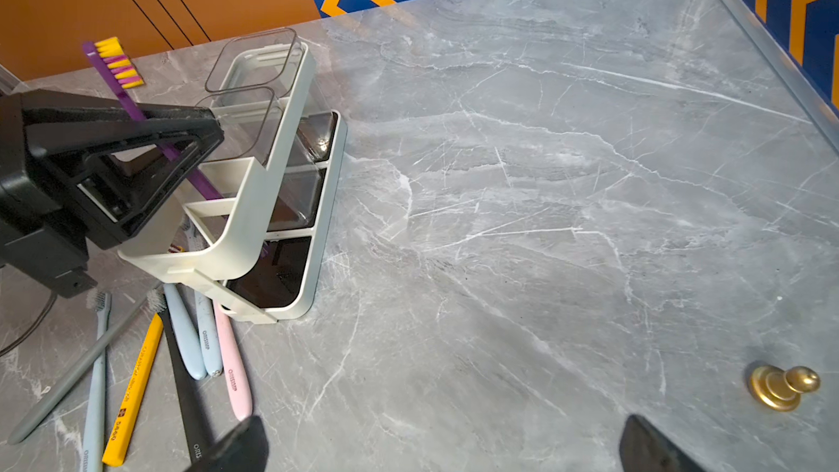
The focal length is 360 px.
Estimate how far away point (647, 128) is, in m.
0.349
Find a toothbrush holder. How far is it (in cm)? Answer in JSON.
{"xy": [253, 207], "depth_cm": 25.0}
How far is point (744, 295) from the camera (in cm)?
26.0
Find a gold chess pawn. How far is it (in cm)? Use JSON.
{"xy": [782, 387], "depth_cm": 21.7}
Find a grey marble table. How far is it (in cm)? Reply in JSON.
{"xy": [551, 196], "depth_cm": 33.0}
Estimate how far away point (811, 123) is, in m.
0.321
